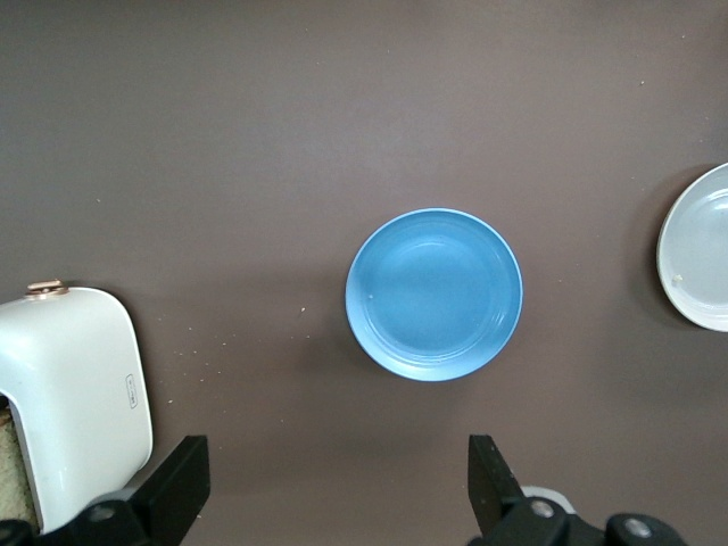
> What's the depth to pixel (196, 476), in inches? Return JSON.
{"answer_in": 5.5}
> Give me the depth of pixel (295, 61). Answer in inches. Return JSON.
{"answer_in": 18.5}
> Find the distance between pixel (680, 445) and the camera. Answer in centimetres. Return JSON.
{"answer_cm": 56.1}
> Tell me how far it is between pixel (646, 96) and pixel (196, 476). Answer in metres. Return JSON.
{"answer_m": 0.568}
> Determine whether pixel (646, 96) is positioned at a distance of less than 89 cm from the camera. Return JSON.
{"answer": true}
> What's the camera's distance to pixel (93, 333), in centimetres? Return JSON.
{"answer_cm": 43.4}
